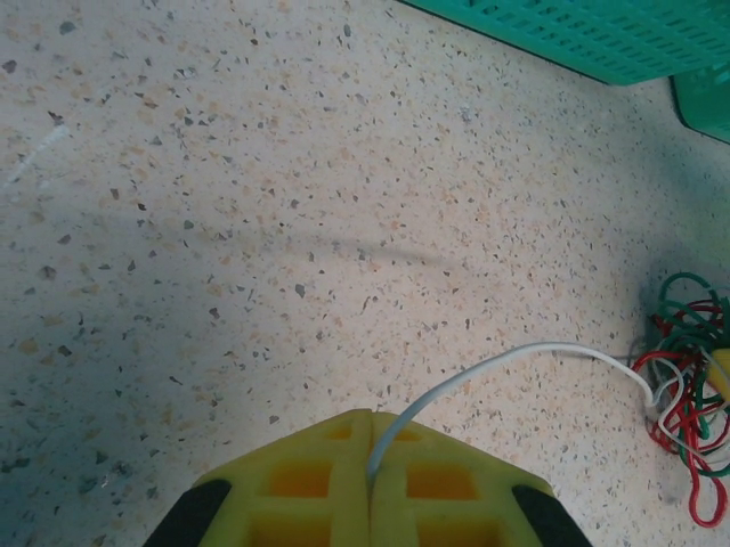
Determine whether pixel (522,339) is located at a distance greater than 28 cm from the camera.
No
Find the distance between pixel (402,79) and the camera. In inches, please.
That's 7.2 in.
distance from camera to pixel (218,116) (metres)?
Around 0.138 m.
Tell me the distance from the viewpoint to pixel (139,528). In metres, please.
Somewhere near 0.108 m.
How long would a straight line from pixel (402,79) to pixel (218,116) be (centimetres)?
It's about 8.2 cm.
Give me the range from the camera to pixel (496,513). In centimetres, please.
I'd say 5.7 cm.
